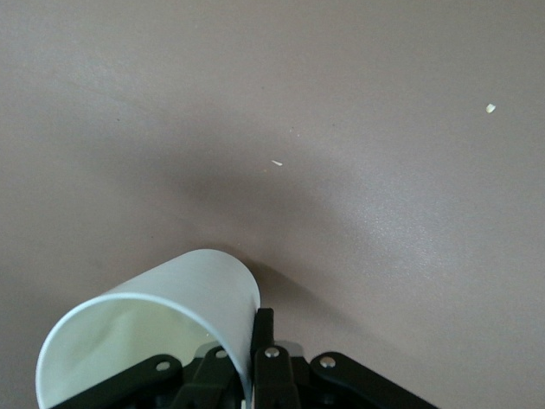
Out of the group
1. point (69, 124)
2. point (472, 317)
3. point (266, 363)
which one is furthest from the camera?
point (69, 124)

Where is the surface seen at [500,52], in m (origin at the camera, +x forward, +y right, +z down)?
(0.188, 0.130, -0.087)

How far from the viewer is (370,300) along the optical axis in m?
0.20

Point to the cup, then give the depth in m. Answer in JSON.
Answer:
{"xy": [153, 329], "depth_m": 0.172}

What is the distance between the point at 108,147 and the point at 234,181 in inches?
3.27

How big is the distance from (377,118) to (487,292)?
4.70 inches

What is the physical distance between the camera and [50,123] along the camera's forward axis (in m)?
0.21

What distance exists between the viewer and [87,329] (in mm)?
132

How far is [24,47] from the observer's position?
21.3 centimetres

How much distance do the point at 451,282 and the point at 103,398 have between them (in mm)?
181

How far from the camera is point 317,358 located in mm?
112

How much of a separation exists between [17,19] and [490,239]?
0.32m

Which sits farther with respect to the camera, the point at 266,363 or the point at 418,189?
the point at 418,189

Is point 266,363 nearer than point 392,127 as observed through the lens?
Yes

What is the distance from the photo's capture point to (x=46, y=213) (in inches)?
8.43

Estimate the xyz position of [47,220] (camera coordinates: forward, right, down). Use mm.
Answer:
(214, -144, 11)

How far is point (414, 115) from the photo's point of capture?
19.3 cm

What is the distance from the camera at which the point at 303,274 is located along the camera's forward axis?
200 millimetres
